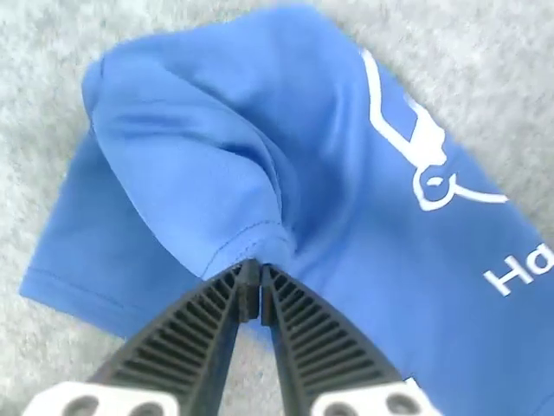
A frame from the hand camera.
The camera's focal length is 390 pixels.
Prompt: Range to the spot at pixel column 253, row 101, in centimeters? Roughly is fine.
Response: approximately 19 cm

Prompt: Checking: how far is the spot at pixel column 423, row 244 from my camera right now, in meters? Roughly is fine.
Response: approximately 0.21 m

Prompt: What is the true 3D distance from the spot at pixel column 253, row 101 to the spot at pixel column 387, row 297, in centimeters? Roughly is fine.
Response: approximately 12 cm

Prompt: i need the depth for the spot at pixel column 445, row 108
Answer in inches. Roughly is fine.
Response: approximately 9 in

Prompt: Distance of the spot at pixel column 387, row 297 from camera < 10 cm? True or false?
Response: false

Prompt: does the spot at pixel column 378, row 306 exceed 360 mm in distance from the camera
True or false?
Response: false

